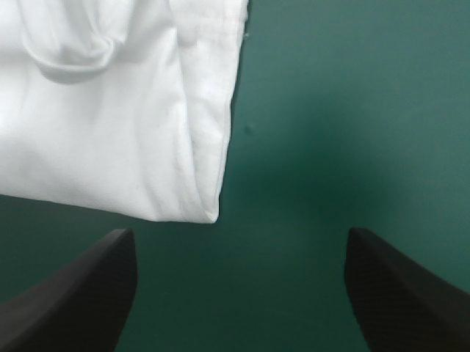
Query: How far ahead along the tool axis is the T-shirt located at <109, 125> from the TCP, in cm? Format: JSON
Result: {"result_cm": 8}
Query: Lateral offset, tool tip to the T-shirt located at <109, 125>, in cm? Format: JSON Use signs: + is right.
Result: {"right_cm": -7}
